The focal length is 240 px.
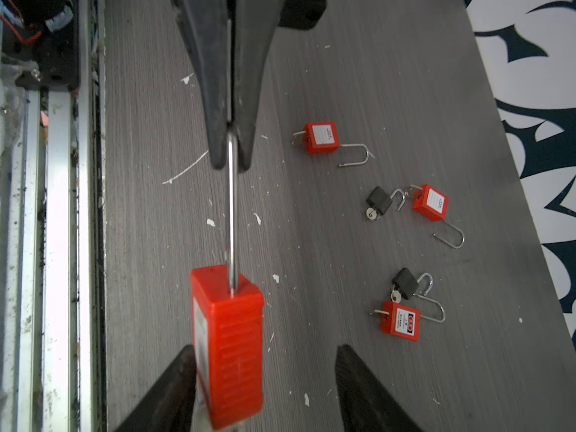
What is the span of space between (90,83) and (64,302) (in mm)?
244

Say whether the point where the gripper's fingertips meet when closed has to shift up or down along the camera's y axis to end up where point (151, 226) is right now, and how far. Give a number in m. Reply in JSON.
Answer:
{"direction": "up", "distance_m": 0.039}

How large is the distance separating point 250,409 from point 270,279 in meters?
0.218

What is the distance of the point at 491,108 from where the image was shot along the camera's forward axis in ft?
1.750

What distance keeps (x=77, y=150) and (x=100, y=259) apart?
4.93 inches

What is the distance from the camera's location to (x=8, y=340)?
0.674 ft

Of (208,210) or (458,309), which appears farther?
(458,309)

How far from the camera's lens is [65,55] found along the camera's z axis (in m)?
0.270

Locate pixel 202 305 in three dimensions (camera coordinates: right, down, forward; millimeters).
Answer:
(-31, 30, 85)

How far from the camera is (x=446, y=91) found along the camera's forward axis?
1.639 ft

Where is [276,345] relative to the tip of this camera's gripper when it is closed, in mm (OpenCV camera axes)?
(-6, 95, 198)

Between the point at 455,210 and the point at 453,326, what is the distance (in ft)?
0.578

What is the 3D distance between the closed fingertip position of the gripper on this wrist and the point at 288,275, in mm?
223

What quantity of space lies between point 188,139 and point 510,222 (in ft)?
1.874

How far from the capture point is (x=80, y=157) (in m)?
0.261

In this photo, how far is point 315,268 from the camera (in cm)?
33.0

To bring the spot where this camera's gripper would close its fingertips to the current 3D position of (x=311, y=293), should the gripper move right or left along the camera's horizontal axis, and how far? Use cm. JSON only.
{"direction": "right", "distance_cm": 3.8}

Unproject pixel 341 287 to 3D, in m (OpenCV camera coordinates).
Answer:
(0.071, 0.091, 0.337)

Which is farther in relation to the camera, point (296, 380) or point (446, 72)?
point (446, 72)

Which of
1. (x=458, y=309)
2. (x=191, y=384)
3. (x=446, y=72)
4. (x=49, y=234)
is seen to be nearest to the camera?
(x=191, y=384)

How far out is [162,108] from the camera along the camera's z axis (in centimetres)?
30.7

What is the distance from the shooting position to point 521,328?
43.2 centimetres

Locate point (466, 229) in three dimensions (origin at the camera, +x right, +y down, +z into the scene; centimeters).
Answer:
(29.9, 2.2, 43.8)

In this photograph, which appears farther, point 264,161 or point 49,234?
point 264,161

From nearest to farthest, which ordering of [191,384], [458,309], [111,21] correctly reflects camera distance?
[191,384]
[111,21]
[458,309]

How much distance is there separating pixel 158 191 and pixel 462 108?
0.566m

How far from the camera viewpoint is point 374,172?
15.69 inches
